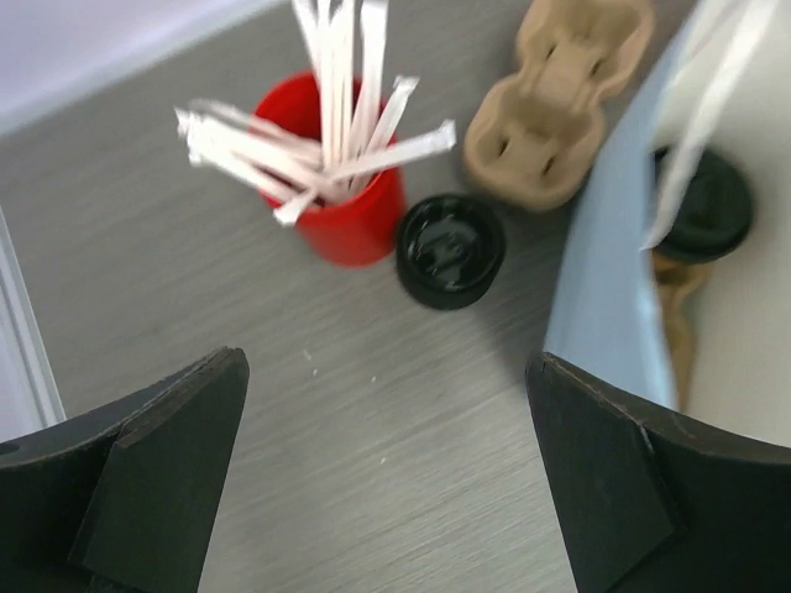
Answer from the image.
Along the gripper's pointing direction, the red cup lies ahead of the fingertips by 19.5 cm.
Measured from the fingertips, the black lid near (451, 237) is 27.1 cm away.
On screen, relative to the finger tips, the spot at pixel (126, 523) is lower.
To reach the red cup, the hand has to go left.
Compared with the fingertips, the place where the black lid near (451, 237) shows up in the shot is higher.
